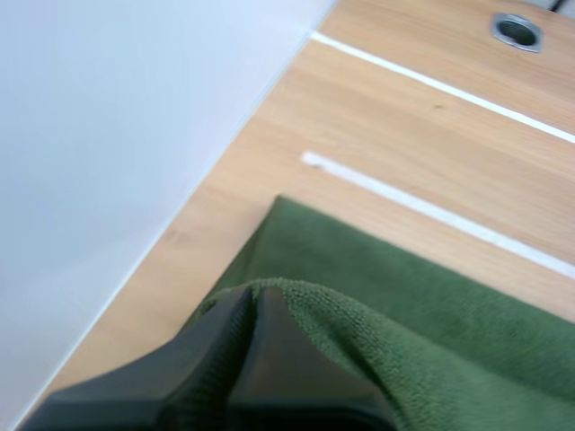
camera proximity the towel seen at (430, 315) vs point (437, 118): The towel seen at (430, 315).
viewer distance to point (455, 310): 223 mm.
depth at point (313, 76): 337 mm.
point (542, 333) depth (from camera): 221 mm.
direct distance the towel seen at (430, 315)–point (455, 310): 16 mm.
distance camera to point (359, 284): 227 mm.
point (430, 316) depth value: 222 mm.
